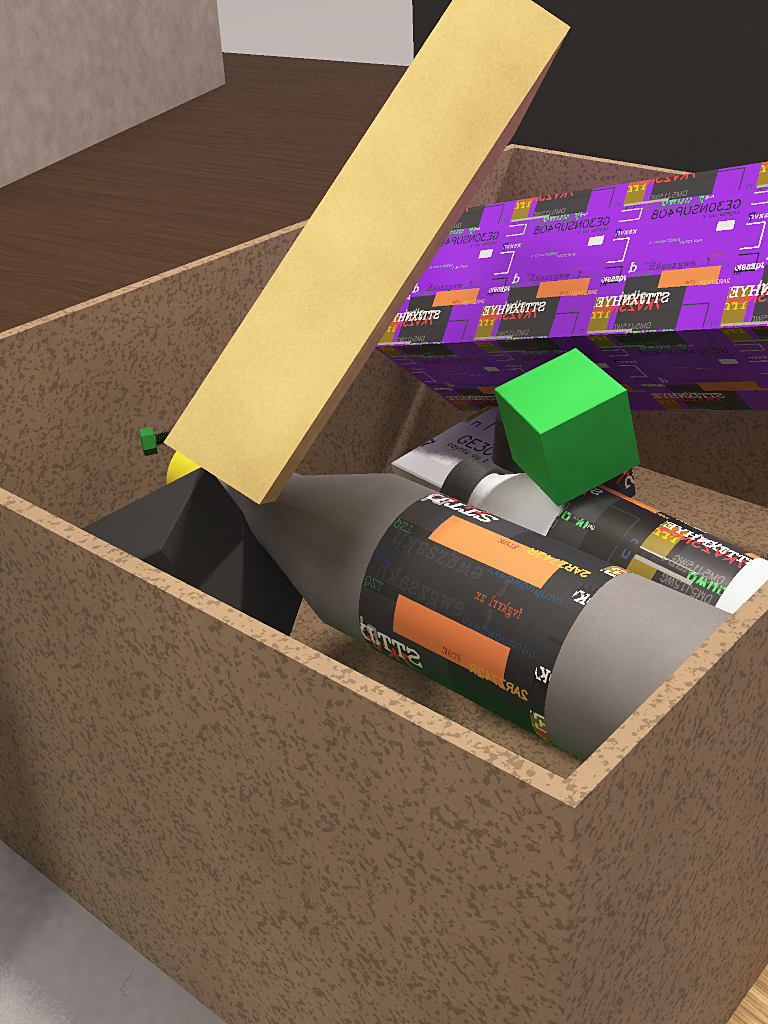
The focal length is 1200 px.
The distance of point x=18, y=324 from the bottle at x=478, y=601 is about 2710 millimeters.
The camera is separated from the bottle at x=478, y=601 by 375 millimeters.
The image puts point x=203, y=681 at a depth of 302 millimeters.
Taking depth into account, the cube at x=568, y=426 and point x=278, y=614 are 126 millimeters apart.
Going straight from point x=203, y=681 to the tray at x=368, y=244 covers 130 millimeters.
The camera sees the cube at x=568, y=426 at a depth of 434 millimeters.
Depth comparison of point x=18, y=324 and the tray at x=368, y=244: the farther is point x=18, y=324.
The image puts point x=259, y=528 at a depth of 447 millimeters.
